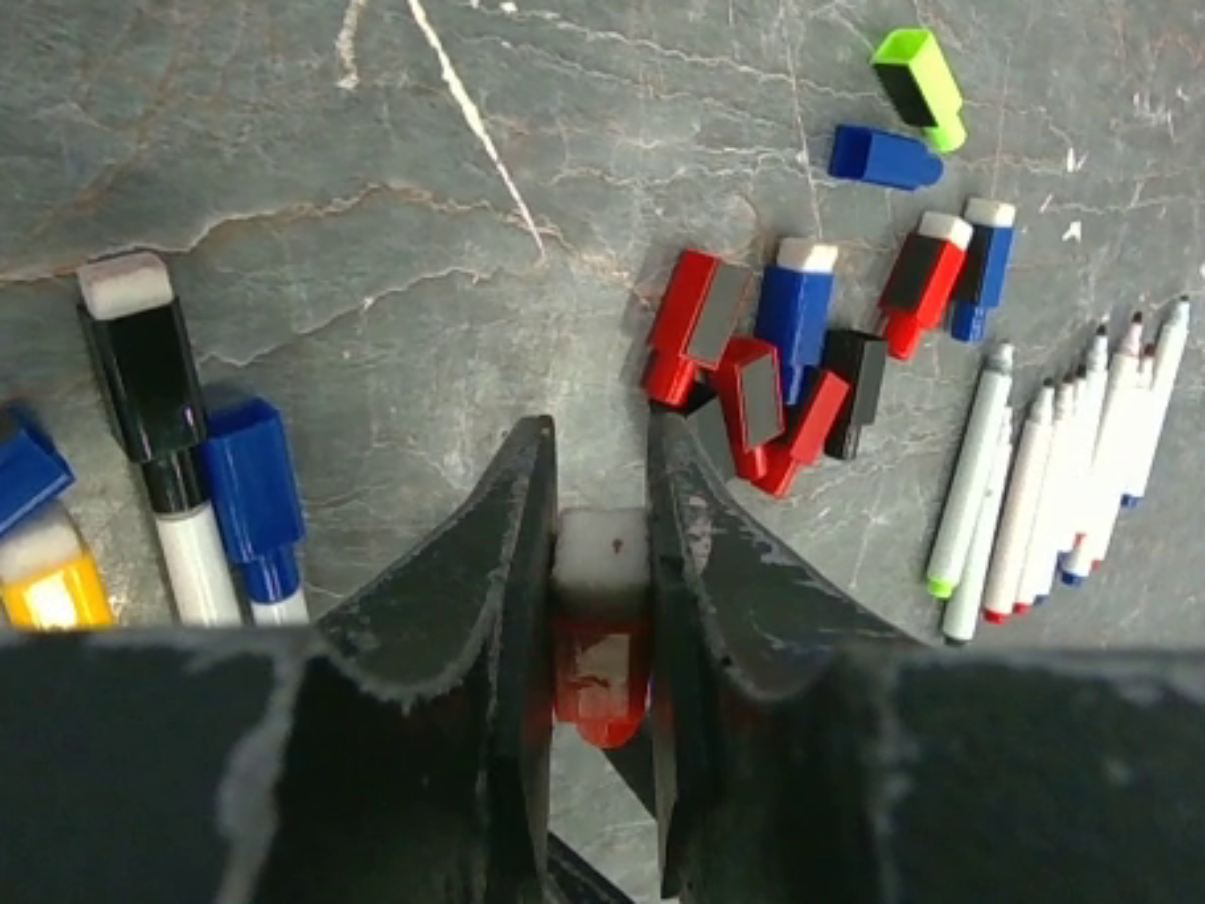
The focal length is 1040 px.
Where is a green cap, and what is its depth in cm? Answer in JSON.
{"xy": [915, 83], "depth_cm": 25.2}
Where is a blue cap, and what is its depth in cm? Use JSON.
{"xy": [886, 157], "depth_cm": 25.0}
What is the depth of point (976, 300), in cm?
29.0
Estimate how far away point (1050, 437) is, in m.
0.35
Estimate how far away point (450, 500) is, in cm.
20.7
